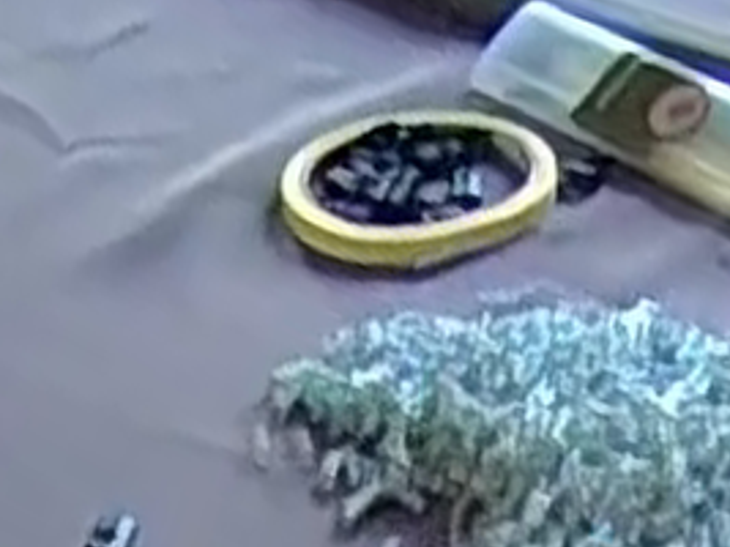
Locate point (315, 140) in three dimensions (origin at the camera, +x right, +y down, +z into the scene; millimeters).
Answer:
(-17, -47, 738)

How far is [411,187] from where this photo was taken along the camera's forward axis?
713 mm

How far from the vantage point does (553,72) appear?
2.560 feet

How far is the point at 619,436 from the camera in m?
0.543

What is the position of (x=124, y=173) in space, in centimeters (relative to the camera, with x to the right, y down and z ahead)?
(-8.3, -3.5, 74.2)

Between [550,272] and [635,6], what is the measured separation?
18.3 centimetres

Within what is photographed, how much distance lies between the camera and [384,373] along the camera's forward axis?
1.932 ft

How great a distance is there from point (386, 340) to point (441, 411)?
44 millimetres

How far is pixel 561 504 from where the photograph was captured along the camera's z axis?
52.3 centimetres

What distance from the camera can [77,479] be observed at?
0.577 meters

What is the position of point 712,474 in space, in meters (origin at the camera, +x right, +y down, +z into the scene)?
(0.090, 0.052, 0.535)

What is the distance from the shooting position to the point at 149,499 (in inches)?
22.28

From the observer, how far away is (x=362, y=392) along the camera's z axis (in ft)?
1.927

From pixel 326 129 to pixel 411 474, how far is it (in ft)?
0.727

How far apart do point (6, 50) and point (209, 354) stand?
0.266m

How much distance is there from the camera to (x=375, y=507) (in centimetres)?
55.6

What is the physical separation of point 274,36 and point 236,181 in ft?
0.428
